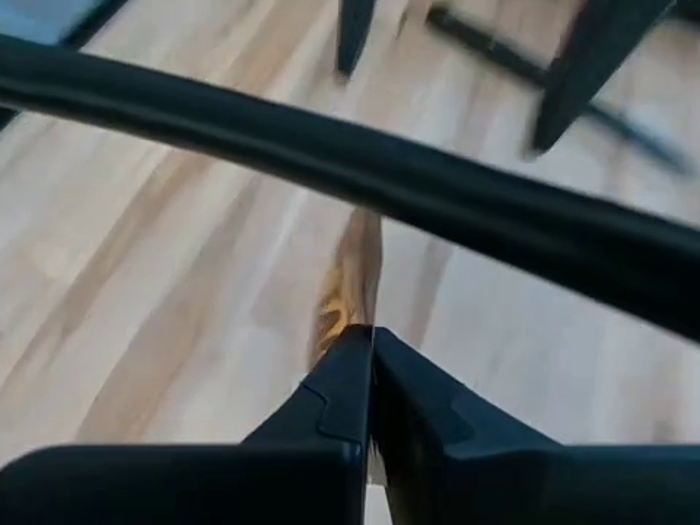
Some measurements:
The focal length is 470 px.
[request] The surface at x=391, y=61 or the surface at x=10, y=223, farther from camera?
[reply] the surface at x=391, y=61
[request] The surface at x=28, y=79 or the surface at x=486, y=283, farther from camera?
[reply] the surface at x=486, y=283
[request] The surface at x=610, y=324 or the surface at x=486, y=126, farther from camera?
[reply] the surface at x=486, y=126
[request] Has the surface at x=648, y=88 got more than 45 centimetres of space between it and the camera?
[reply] no
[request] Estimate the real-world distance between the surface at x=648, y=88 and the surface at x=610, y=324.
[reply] approximately 19.3 centimetres
